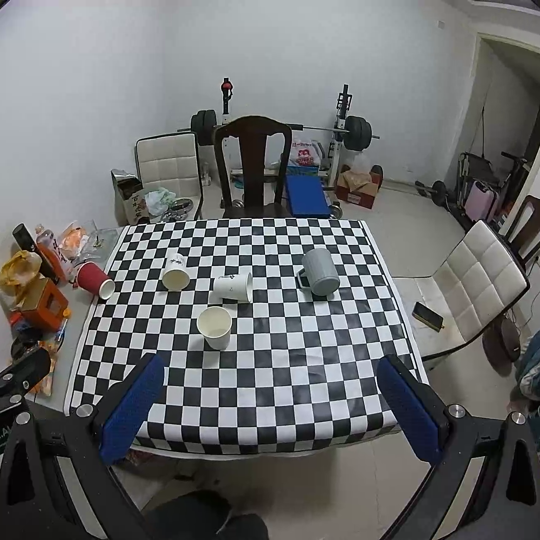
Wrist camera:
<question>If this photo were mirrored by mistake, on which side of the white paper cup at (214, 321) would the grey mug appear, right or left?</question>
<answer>left</answer>
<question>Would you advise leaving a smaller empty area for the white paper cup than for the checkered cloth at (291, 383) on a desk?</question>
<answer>yes</answer>
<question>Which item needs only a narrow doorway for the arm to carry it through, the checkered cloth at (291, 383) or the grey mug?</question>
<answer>the grey mug</answer>
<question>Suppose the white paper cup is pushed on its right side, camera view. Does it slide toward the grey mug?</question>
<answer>no</answer>
